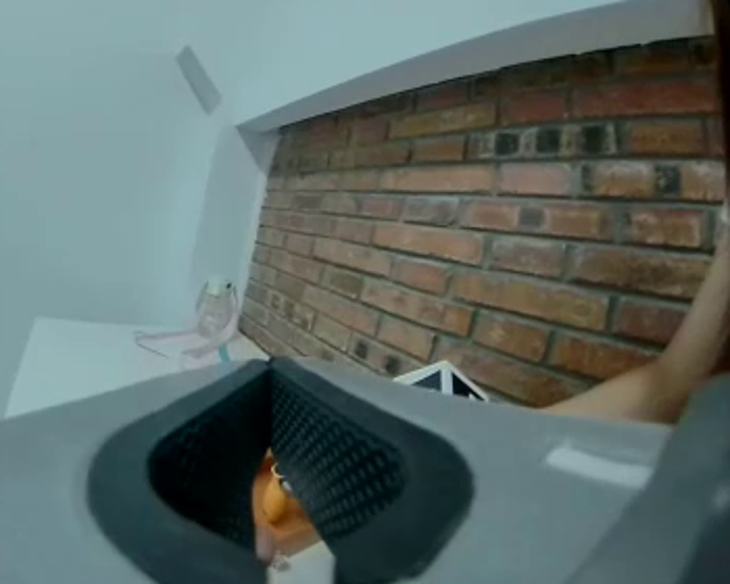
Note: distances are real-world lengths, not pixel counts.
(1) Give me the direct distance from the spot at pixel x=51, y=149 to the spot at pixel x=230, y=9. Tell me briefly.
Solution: Looks like 76.3 cm.
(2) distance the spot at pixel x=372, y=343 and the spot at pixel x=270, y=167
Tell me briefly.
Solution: Around 67.4 cm.
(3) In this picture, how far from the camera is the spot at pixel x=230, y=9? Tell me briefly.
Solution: Close to 70.8 cm.
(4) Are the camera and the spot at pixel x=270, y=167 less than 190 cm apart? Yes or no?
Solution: yes
